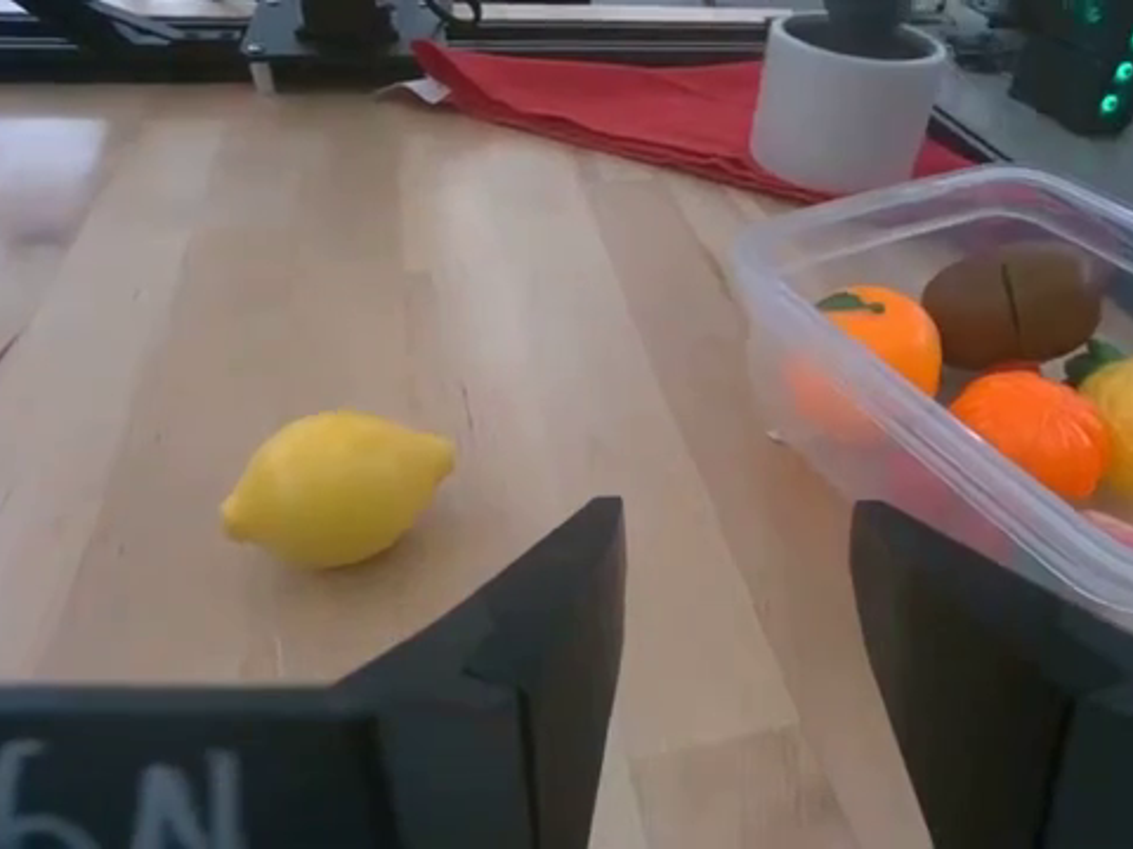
Does the fruit located at (x=341, y=479) fit in 4 in of space side to side?
=> Yes
